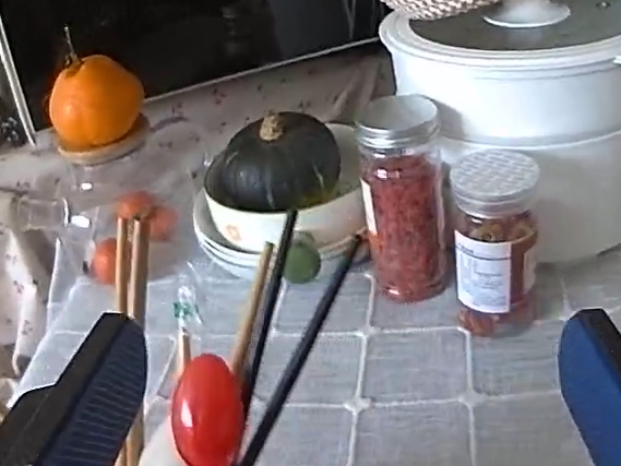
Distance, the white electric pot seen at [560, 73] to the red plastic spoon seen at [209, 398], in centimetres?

30.7 centimetres

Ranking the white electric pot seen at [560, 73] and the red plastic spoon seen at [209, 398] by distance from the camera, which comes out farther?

The white electric pot

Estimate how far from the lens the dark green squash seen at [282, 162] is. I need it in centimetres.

53.3 centimetres

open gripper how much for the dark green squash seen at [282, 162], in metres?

0.106 metres

